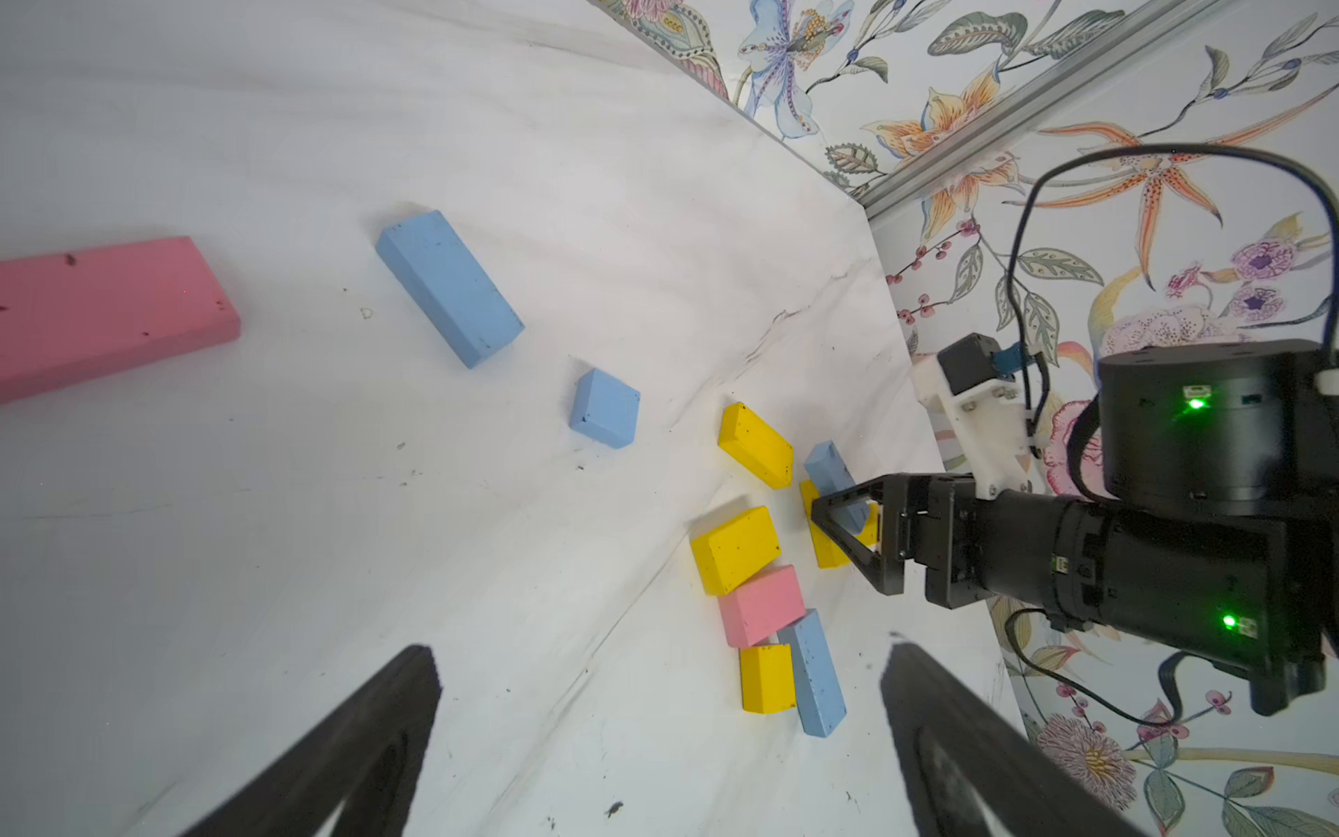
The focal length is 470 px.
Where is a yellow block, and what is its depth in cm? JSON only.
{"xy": [750, 440], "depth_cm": 30.8}
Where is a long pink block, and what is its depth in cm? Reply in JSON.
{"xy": [137, 303], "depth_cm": 13.4}
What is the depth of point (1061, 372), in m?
0.561
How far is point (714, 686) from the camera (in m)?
0.248
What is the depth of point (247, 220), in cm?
17.1
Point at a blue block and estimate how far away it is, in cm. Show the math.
Pixel: (420, 248)
Edges: (420, 306), (478, 263)
Span in pixels = √((478 − 420)² + (306 − 263)²) = 72 px
Real span ≈ 3.0 cm
Distance = focal length × real span ÷ span in pixels = 470 × 3.0 ÷ 72 = 19.6 cm
